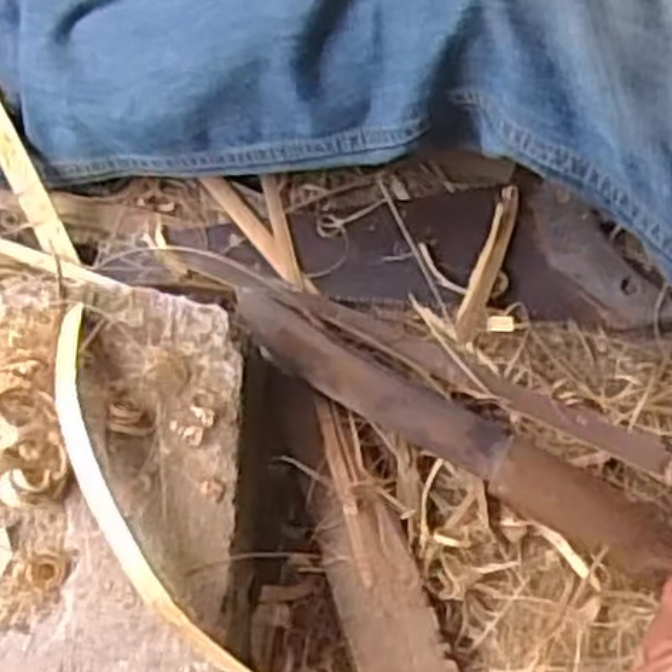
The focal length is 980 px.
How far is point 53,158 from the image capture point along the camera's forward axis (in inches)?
26.09

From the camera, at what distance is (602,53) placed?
45.1 cm

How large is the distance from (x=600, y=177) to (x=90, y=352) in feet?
0.960

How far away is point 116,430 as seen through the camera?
538 millimetres

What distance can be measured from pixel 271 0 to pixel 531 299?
0.827 ft

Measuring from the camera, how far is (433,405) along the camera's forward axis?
1.979 feet

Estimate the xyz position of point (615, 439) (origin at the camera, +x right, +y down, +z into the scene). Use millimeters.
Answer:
(172, 63, 605)

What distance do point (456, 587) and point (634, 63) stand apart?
318mm

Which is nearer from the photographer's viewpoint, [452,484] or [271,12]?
[271,12]

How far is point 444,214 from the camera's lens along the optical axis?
26.25 inches

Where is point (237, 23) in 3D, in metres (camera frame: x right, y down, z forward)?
(-0.056, -0.176, 0.550)

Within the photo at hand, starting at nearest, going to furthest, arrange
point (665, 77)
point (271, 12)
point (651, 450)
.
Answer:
point (665, 77) → point (271, 12) → point (651, 450)

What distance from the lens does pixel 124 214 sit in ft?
2.259

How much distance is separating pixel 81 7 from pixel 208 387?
0.271m

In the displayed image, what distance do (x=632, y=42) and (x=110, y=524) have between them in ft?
1.141

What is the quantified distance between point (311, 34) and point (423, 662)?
357 mm

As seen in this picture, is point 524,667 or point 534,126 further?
point 524,667

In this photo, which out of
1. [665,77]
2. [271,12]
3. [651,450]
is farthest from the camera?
[651,450]

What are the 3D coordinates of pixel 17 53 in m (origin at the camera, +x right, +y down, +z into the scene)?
(-0.206, -0.183, 0.636)

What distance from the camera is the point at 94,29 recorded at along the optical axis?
2.034 feet

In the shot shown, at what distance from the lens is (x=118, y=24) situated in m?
0.612

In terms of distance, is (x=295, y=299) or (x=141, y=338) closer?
(x=141, y=338)

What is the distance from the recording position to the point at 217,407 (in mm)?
548
